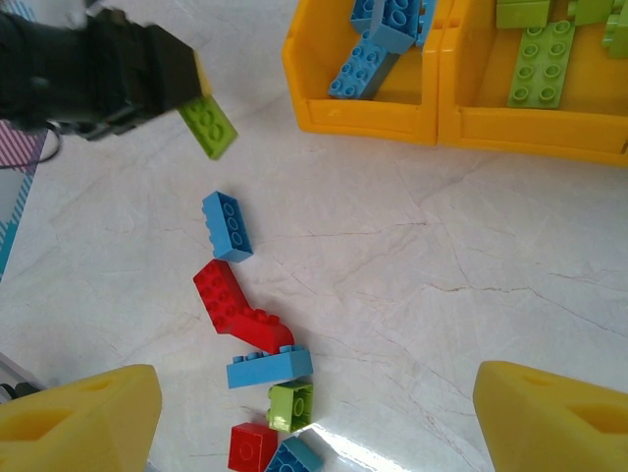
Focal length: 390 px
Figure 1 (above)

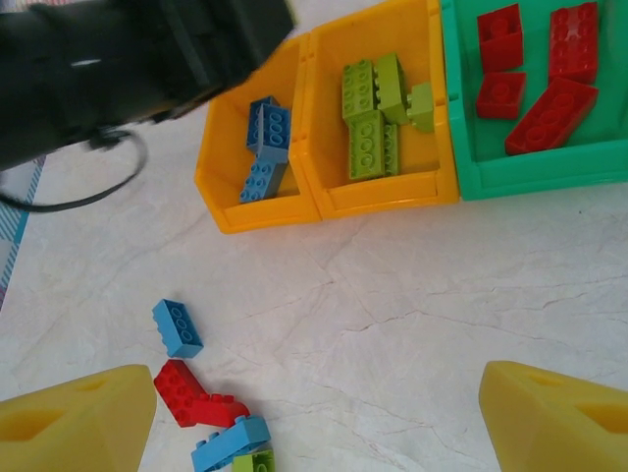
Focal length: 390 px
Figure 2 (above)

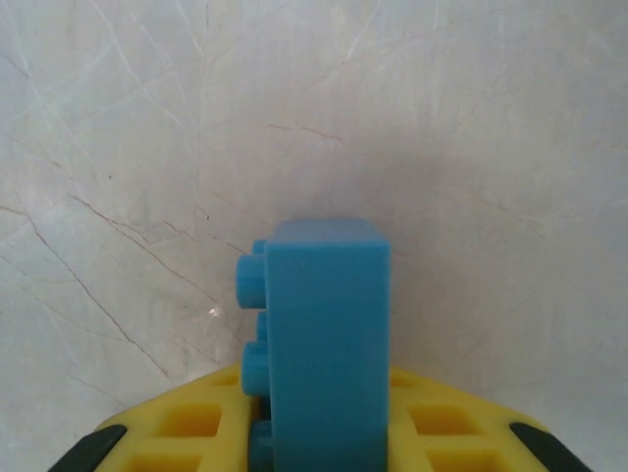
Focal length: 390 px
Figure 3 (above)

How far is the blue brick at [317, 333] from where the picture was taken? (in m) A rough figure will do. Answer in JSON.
{"answer_m": 0.06}
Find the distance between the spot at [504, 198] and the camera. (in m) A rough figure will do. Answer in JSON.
{"answer_m": 0.08}
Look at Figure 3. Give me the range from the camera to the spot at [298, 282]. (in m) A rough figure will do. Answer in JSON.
{"answer_m": 0.06}
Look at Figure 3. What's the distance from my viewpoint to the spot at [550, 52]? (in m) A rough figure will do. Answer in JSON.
{"answer_m": 0.08}
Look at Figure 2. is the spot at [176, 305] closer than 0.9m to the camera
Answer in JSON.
{"answer": true}
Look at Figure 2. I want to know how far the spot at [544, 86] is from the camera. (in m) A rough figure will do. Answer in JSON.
{"answer_m": 0.32}
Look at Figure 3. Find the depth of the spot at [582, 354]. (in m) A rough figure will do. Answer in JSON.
{"answer_m": 0.09}
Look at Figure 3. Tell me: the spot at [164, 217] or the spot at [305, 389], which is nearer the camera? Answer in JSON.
{"answer": "spot at [305, 389]"}
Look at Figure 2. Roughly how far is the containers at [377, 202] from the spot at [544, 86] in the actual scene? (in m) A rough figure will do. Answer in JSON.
{"answer_m": 0.17}
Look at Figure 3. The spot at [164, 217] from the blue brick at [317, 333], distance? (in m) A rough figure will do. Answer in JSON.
{"answer_m": 0.06}
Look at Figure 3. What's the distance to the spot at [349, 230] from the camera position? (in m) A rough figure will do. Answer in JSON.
{"answer_m": 0.07}
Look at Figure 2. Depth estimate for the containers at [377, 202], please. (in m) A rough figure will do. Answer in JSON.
{"answer_m": 0.33}
